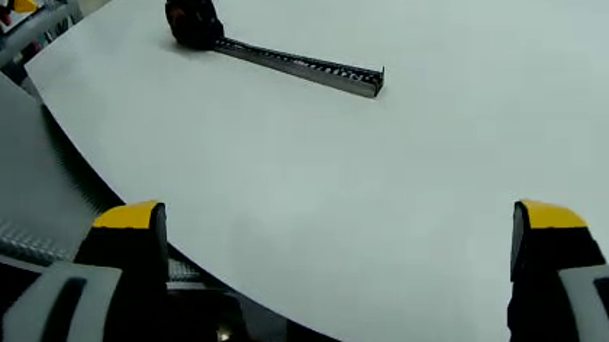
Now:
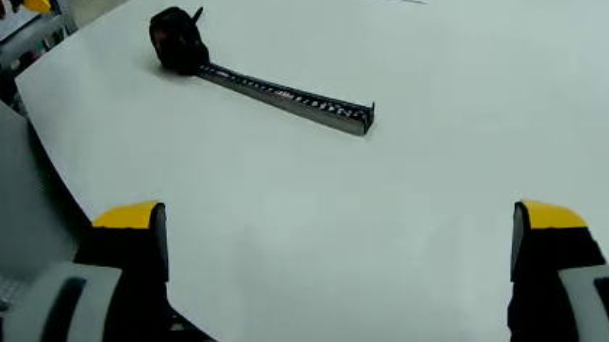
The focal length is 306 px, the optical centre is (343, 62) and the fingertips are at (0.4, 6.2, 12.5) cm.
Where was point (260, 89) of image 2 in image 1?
[275, 59]
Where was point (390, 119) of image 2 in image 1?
[398, 84]
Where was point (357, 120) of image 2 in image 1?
[368, 83]
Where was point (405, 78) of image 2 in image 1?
[411, 49]
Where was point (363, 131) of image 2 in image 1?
[373, 94]
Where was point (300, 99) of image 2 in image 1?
[314, 66]
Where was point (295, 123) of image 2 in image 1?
[309, 89]
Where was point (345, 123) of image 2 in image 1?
[357, 87]
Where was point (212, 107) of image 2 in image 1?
[227, 78]
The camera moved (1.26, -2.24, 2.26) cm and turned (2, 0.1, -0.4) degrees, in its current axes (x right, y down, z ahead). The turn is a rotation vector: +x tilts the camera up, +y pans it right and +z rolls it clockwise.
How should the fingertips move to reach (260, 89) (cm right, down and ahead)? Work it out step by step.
Same point in image 1: (275, 59)
Lens distortion: small
With the camera's turn undone = (275, 59) rotated by (-2, -0.1, 0.4) degrees = (274, 69)
Disparity in y = 69 - 89 = -20 px
Pixels from centre = 69 - 62 = 7 px
Depth = (focal length · move down - pixels from centre · move ahead) / disparity = (306 · (-2.24) - 7 · 2.26) / (-20) = (-685.44 - 15.82) / (-20) = -701.26 / (-20) = 35.1 cm
Right of the camera ≈ -9.8 cm
Down from the camera ≈ 3.1 cm
From the fingertips = (right, down, depth) - fingertips = (-9.8, 3.1, 35.1) - (0.4, 6.2, 12.5) = (-10.2, -3.1, 22.6) cm
Between the fingers? no
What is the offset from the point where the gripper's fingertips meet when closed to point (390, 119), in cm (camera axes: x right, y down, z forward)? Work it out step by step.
Same point in image 1: (398, 84)
Lens distortion: small
With the camera's turn undone = (398, 84) rotated by (-2, -0.1, 0.4) degrees = (397, 95)
Disparity in y = 95 - 119 = -24 px
Pixels from centre = 95 - 62 = 33 px
Depth = (focal length · move down - pixels from centre · move ahead) / disparity = (306 · (-2.24) - 33 · 2.26) / (-24) = (-685.44 - 74.58) / (-24) = -760.02 / (-24) = 31.7 cm
Right of the camera ≈ 5.0 cm
Down from the camera ≈ 6.0 cm
From the fingertips = (right, down, depth) - fingertips = (5.0, 6.0, 31.7) - (0.4, 6.2, 12.5) = (4.6, -0.2, 19.2) cm
Between the fingers? no
